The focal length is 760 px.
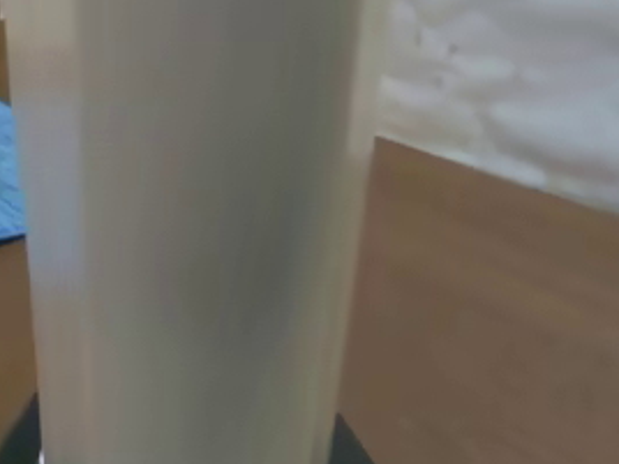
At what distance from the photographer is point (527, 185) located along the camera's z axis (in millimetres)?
534

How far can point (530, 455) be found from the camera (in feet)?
1.05

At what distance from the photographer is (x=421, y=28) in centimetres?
55.6

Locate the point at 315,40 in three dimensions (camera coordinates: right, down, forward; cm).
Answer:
(0.0, -1.2, 4.9)

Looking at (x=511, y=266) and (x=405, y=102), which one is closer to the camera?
(x=511, y=266)

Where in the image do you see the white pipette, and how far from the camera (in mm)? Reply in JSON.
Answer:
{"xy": [202, 93], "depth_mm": 48}

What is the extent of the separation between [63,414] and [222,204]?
0.086 feet

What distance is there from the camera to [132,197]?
51 mm

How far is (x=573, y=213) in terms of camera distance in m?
0.51

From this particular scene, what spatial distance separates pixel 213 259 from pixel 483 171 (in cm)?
51.8

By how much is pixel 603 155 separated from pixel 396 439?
27.3 centimetres

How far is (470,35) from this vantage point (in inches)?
21.11

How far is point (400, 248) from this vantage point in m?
0.45

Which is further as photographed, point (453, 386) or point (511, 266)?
point (511, 266)

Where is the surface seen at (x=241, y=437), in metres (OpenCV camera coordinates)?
(-0.006, 0.016, 0.062)

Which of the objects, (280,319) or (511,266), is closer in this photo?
(280,319)

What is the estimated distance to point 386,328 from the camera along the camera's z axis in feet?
1.26
